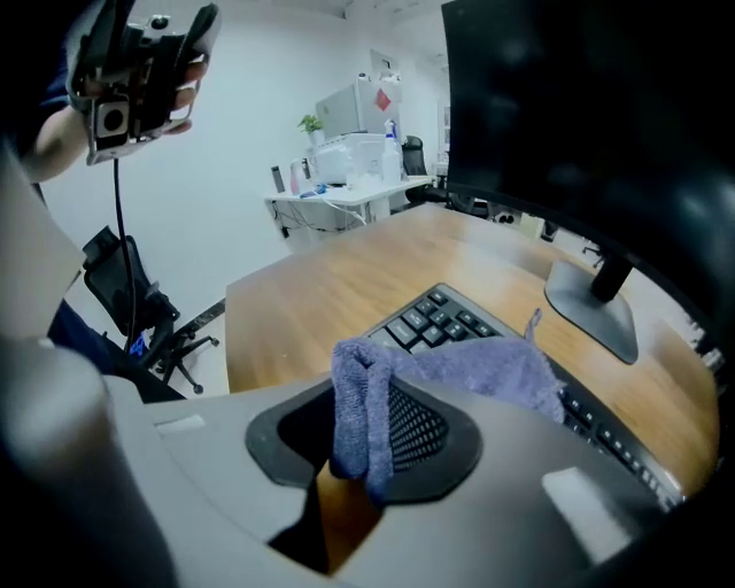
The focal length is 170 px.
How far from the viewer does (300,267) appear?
0.315m

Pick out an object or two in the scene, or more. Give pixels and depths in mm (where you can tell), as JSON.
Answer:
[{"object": "keyboard", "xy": [442, 315], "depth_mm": 166}, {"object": "cloth", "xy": [471, 370]}]

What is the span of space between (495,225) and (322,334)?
1.532 feet

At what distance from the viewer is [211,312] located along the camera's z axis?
1.225m

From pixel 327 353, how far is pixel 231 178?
62.56 inches

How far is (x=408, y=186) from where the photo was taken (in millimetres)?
755

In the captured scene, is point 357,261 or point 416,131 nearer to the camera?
point 357,261

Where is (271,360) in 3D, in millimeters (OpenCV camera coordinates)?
(-109, 81, 171)

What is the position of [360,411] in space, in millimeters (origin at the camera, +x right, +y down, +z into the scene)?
(-4, 61, 74)

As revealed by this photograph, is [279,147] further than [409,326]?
Yes

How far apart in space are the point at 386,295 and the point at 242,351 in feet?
0.654

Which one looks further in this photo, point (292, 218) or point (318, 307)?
point (292, 218)

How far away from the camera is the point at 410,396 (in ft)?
0.222

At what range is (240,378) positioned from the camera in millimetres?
154

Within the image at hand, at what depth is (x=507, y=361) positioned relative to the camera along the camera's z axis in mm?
116

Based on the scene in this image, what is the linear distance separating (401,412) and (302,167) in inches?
44.29

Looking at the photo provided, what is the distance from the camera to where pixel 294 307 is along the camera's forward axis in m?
0.233

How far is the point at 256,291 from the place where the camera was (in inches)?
10.77
